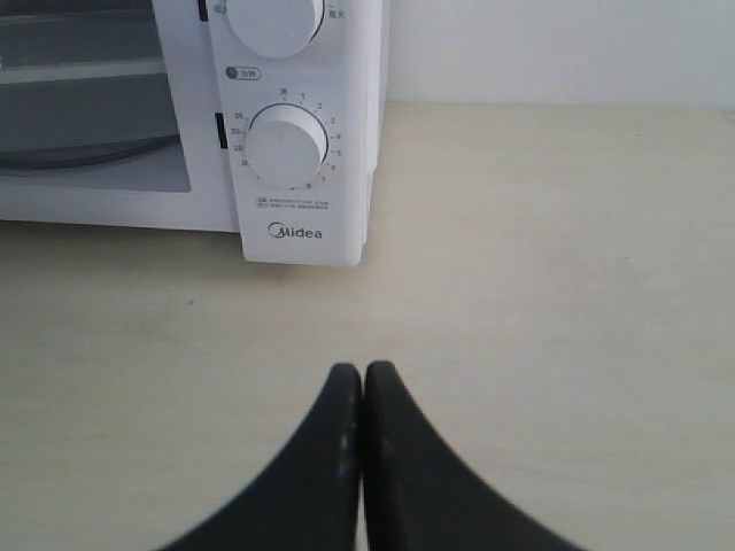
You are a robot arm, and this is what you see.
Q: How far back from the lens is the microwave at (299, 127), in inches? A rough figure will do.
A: roughly 12 inches
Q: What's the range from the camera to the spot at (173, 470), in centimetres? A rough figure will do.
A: roughly 28 centimetres
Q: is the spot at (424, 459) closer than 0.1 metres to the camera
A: yes
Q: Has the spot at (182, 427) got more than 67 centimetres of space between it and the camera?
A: no
